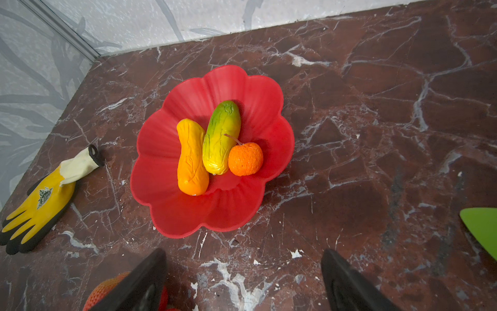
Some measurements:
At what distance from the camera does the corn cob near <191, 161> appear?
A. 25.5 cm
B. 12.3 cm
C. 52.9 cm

A. 25.5 cm

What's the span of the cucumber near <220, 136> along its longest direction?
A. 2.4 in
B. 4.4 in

B. 4.4 in

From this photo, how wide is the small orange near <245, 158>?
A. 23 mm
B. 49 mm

B. 49 mm

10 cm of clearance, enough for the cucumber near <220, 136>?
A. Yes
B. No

A. Yes

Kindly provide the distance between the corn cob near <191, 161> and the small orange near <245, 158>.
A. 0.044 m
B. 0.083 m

B. 0.083 m

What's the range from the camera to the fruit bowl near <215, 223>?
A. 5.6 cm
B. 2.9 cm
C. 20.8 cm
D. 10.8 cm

C. 20.8 cm

